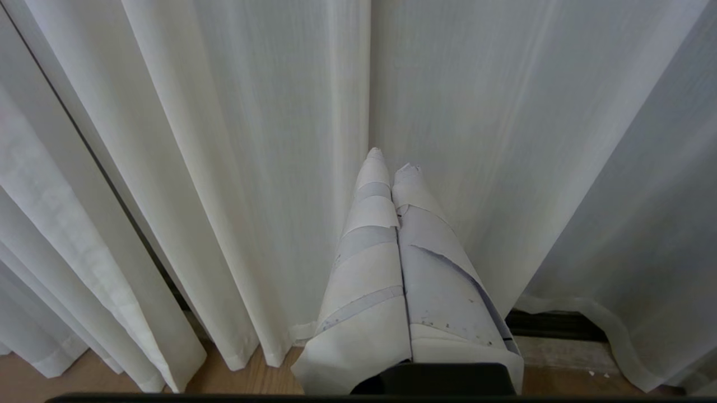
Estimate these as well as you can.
Can you tell how far the spot at (115, 295) is from the camera (millimeters)? Reply in plain English. Along the camera's viewing axis, the spot at (115, 295) is 641 mm out.
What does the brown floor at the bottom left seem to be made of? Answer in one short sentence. It seems to be made of wood or a wood-look material.
Say the depth of the spot at (554, 325). Use millimeters. Reply in plain English. From the look of it, the spot at (554, 325) is 993 mm from the camera.
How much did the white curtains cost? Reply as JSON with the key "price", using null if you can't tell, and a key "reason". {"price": null, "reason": "The photo doesn't show what the curtains cost."}
what's the real distance the curtains at (252, 168) to the spot at (554, 325)
Use millimeters. Reply in plain English. The Euclidean distance from the curtains at (252, 168) to the spot at (554, 325) measures 894 mm.
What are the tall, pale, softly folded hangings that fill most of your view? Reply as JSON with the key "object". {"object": "curtains"}
